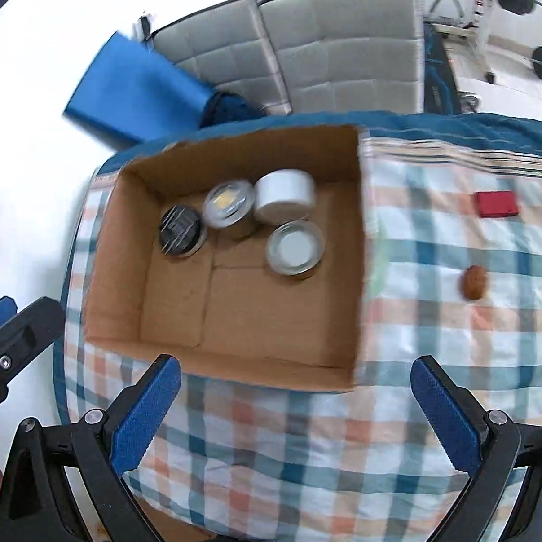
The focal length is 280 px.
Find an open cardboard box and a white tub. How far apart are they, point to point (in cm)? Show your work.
Open cardboard box: pixel (279, 359), depth ≈ 33.4 cm
White tub: pixel (285, 193), depth ≈ 31.2 cm
Difference in the image plane ≈ 20.0 cm
Depth difference = 33.4 - 31.2 = 2.2 cm
Straight-line distance = sqrt(difference in the image plane^2 + depth difference^2) = sqrt(20.0^2 + 2.2^2) = 20.1 cm
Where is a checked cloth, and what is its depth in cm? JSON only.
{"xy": [455, 251], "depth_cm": 30.8}
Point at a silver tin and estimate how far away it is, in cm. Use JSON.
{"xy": [230, 204], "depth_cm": 33.6}
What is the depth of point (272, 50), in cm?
55.4
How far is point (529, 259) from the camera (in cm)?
27.5
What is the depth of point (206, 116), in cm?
77.9
